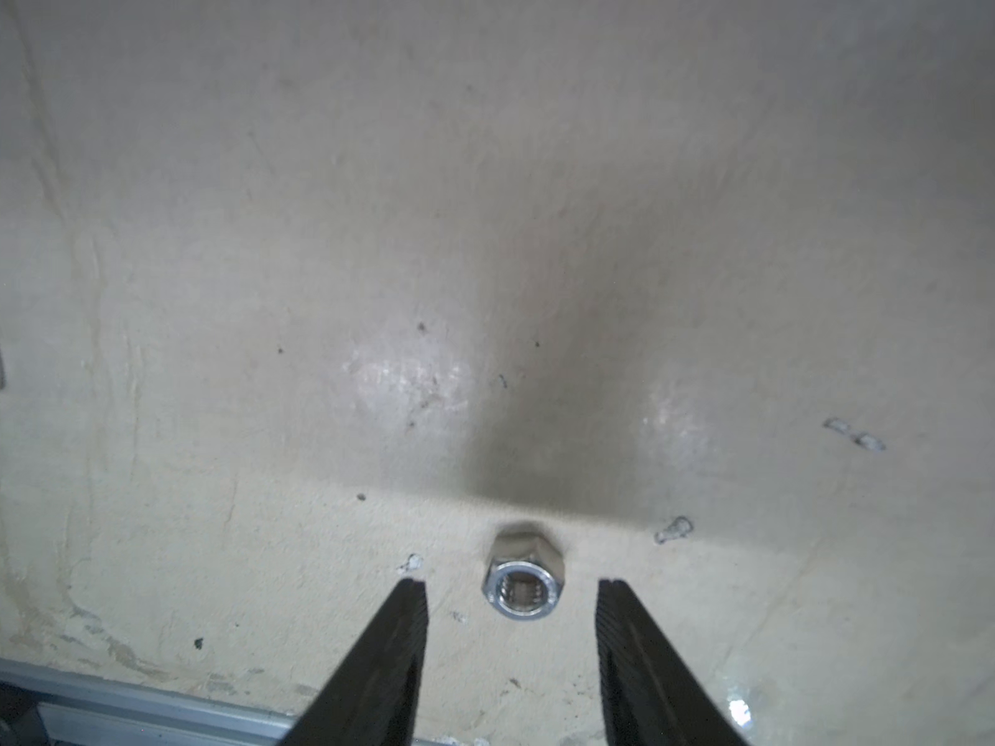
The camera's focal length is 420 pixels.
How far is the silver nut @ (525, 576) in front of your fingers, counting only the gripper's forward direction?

2.2 cm

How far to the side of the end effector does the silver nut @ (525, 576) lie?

right 0.3 cm

